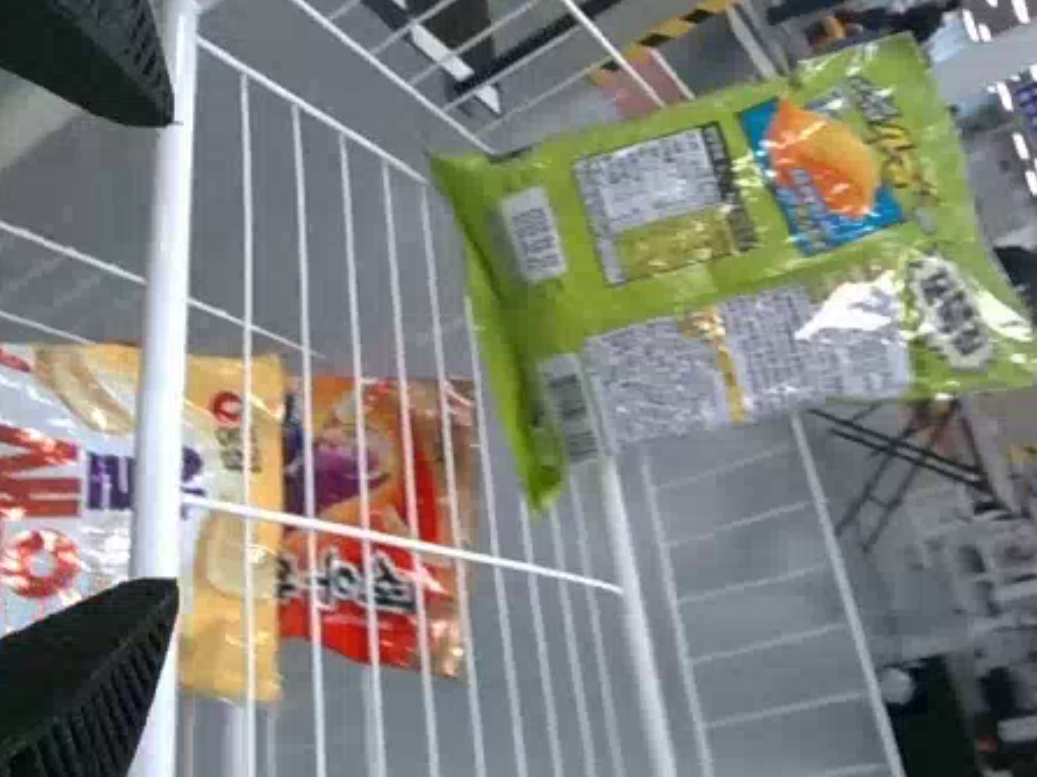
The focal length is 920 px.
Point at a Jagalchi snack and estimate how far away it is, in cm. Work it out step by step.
Pixel: (756, 250)
Endpoints: (480, 339), (972, 207)
Size in the image = sqrt((972 - 480)**2 + (339 - 207)**2) = 509 px
Actual size ~ 22.2 cm
Distance from the camera = focal length * actual size / size in the image = 920 * 22.2 / 509 = 40.1 cm
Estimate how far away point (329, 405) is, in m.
0.513
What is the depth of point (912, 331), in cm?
37.5
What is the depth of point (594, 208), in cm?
38.1
